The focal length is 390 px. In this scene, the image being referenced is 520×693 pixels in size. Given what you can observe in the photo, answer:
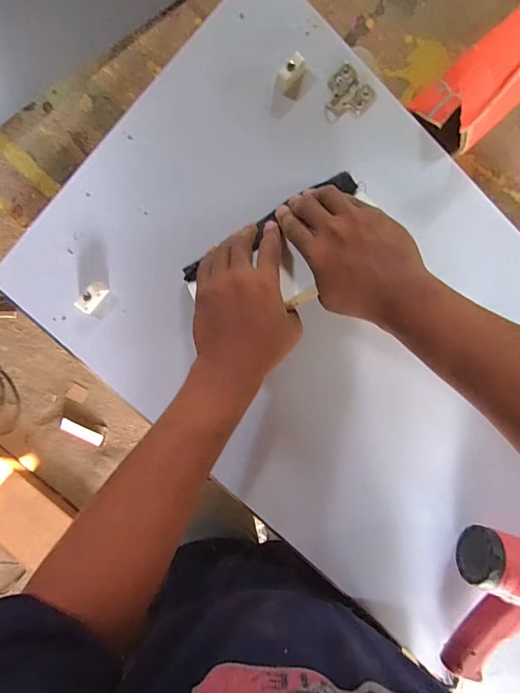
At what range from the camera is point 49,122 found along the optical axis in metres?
0.454

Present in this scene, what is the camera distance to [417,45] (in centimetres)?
45.6

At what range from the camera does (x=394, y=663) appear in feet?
1.067

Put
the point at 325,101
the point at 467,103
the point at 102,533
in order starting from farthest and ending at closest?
the point at 325,101, the point at 467,103, the point at 102,533

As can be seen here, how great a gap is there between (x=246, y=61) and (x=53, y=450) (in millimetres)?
1391

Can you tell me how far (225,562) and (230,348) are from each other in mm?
348

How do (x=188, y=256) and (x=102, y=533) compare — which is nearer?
(x=102, y=533)

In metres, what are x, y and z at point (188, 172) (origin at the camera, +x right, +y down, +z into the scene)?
(-0.082, -0.200, 0.452)

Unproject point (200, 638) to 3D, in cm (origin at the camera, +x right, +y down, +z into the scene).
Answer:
(-5.0, 24.6, 33.1)

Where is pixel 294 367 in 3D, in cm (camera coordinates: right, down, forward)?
(4.3, 2.6, 48.4)

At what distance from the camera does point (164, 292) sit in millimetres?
482

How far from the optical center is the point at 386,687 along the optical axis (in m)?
0.277

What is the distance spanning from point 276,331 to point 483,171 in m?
0.347

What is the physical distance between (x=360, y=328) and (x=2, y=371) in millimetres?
1384

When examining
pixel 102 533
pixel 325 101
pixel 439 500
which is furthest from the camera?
pixel 439 500

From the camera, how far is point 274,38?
0.431 m

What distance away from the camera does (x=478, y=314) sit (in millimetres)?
310

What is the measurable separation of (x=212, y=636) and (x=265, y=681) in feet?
0.307

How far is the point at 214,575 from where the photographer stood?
1.670 ft

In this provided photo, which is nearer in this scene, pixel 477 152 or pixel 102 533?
pixel 102 533

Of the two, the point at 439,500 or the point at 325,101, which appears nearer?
the point at 325,101

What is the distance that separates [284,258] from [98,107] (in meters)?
0.286

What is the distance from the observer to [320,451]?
0.507 m
